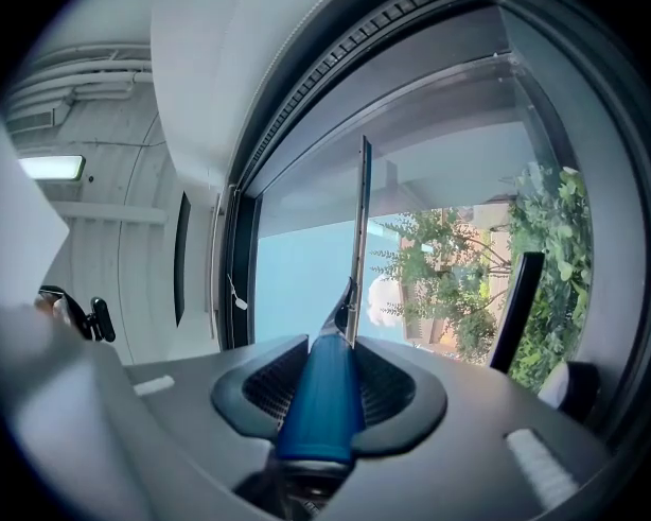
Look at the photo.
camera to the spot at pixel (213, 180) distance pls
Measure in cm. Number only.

57.1

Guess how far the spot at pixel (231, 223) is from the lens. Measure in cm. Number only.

51.3

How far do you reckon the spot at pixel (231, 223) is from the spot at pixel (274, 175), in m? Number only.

0.245

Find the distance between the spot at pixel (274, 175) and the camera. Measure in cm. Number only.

39.2

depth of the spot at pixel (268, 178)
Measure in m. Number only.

0.412

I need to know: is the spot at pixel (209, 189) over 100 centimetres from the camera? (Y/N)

N

